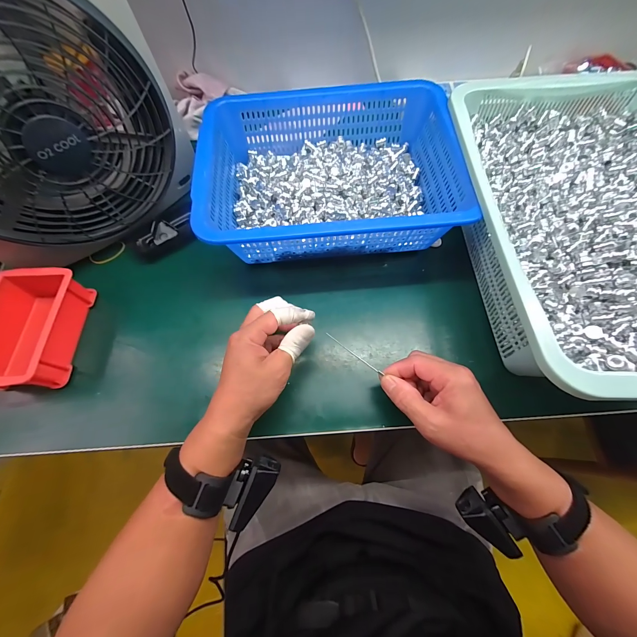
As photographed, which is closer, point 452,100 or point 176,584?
point 176,584

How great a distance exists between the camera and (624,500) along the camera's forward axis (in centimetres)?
114.8

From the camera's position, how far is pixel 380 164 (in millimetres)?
421

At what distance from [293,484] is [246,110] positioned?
1.956 feet

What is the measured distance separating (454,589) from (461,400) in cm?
29.4

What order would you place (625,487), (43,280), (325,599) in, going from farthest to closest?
(625,487) → (43,280) → (325,599)

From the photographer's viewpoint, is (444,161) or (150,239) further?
(150,239)

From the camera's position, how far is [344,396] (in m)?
0.347

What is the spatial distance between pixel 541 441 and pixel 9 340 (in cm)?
157.1

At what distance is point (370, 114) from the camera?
44.5 centimetres

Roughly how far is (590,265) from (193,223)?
1.438 ft

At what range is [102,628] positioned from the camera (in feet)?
0.700

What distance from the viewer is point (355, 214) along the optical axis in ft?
1.299

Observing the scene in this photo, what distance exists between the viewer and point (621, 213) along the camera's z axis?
329 mm

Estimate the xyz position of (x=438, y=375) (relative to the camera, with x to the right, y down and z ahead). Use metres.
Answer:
(0.117, 0.056, 0.270)

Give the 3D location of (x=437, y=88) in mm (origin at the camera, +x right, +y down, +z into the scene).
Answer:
(170, -329, 399)

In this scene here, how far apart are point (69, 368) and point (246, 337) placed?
0.263 metres

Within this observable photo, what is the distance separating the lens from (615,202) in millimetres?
350

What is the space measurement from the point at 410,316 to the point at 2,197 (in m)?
0.520

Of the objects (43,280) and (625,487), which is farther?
(625,487)

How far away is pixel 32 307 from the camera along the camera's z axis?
0.397 m

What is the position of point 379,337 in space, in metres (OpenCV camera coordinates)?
(0.081, 0.026, 0.369)

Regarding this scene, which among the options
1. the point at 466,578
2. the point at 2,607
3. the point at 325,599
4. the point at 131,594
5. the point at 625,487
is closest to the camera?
the point at 131,594
